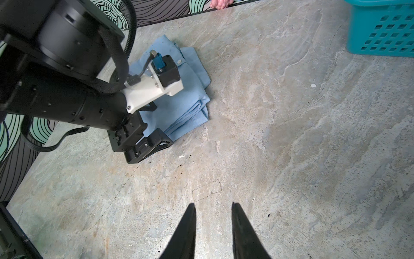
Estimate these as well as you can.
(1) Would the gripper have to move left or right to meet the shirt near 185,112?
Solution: left
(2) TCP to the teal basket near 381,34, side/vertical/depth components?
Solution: 9.1 in to the right, 4.2 in up, 6.5 in forward
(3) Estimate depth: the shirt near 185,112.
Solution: around 11.8 in
